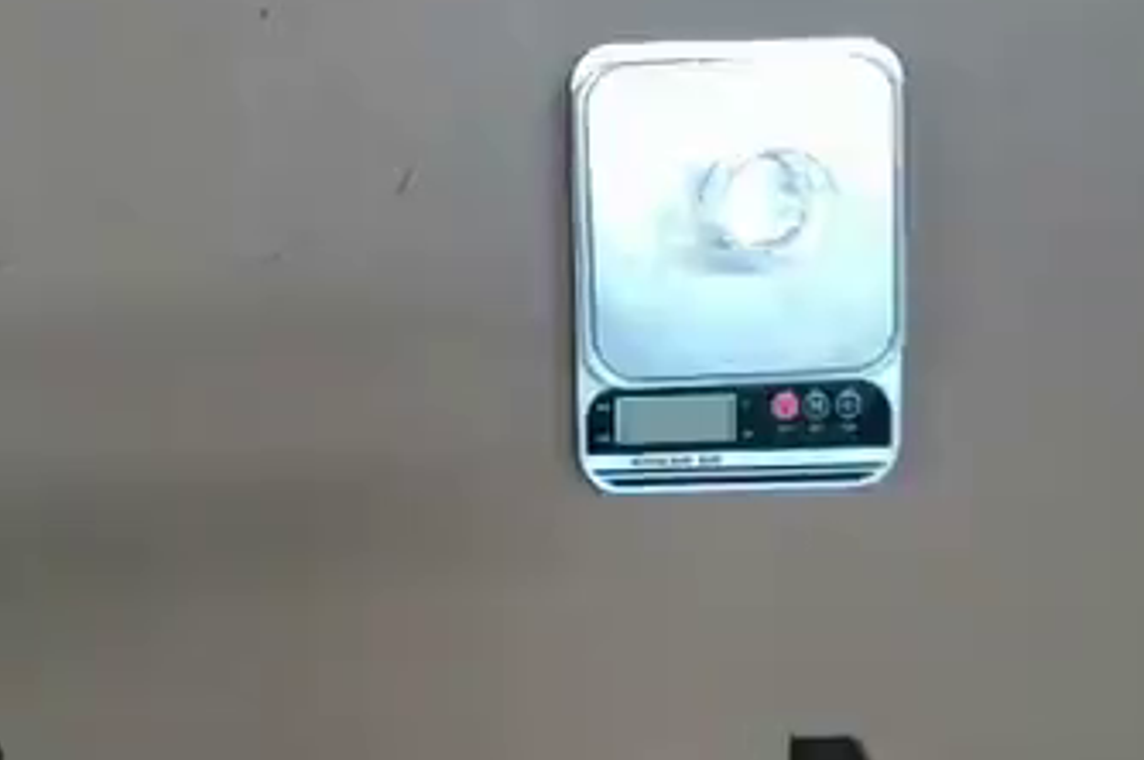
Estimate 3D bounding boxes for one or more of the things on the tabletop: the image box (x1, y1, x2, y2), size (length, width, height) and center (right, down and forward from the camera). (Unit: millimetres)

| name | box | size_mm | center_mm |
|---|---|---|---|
| silver digital scale | [572, 38, 904, 493] | [200, 144, 32] | [74, -50, 601] |

